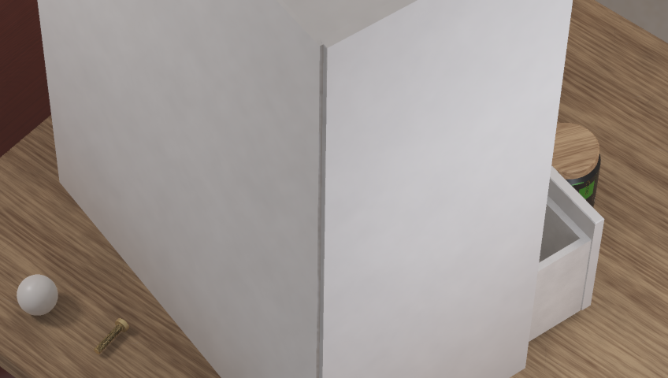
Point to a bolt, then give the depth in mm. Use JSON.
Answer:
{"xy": [112, 335], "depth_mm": 2562}

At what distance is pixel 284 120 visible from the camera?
2.071m

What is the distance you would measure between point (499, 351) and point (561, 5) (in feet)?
1.639

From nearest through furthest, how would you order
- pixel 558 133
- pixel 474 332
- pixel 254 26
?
1. pixel 254 26
2. pixel 474 332
3. pixel 558 133

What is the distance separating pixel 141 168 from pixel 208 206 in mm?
139

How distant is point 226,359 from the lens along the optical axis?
2.501m

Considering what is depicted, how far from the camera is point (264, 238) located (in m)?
2.244

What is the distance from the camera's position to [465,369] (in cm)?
247.3

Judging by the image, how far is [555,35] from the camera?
2.138m

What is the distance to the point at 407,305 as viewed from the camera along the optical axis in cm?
230.6

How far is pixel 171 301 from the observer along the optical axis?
2.564 m

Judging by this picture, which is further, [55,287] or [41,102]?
[41,102]

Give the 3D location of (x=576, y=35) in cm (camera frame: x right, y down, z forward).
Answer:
(27.8, -17.6, 284.2)

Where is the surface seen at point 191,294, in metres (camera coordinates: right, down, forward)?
(-0.145, 0.106, 2.498)

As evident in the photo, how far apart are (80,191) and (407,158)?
62.4 cm

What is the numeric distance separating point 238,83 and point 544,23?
0.267 meters

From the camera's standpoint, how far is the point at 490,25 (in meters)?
2.062

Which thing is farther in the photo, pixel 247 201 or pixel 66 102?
pixel 66 102
